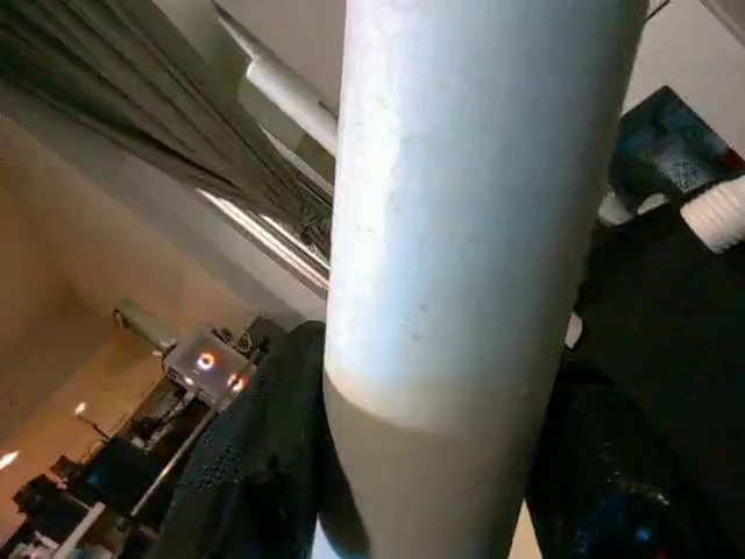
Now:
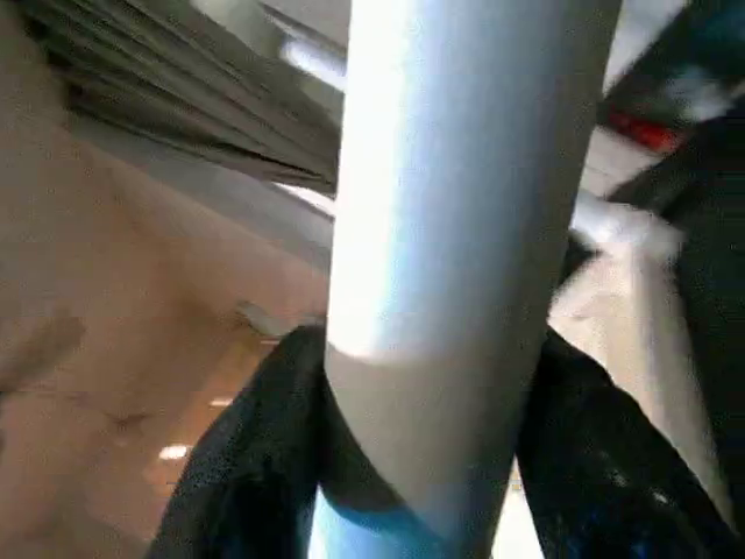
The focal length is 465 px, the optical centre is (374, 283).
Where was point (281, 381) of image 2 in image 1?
on the gripper
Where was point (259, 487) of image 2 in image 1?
on the gripper
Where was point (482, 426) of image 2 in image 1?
on the gripper
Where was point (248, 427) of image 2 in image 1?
on the gripper
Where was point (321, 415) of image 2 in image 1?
on the gripper
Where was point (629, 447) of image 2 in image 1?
on the gripper
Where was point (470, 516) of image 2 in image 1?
on the gripper
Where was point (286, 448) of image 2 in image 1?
on the gripper
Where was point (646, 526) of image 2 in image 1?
on the gripper
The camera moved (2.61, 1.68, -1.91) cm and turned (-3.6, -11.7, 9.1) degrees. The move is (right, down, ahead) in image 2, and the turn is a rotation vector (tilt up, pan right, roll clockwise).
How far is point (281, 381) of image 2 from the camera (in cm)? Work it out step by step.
Same point in image 1: it moves with the camera, so can't triangulate
Depth by eye ≈ 7.7 cm
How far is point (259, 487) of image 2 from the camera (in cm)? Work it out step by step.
Same point in image 1: it moves with the camera, so can't triangulate
Depth by eye ≈ 6.2 cm
